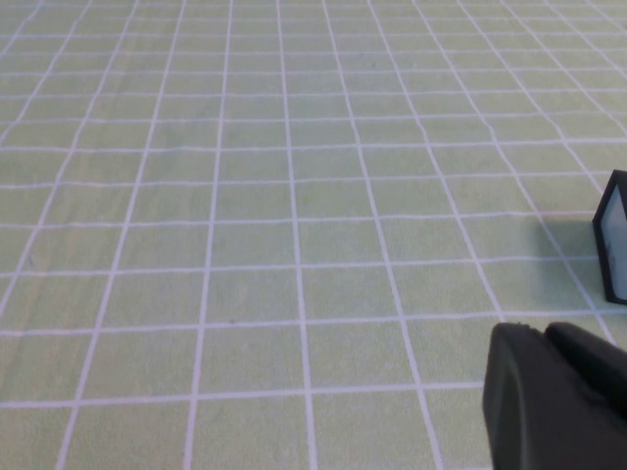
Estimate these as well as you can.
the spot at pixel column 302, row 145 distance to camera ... 42 centimetres
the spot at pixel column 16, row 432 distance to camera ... 24 centimetres
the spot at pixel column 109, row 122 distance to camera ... 43 centimetres
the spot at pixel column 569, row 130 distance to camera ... 44 centimetres
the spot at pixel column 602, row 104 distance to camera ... 47 centimetres
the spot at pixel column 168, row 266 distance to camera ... 32 centimetres
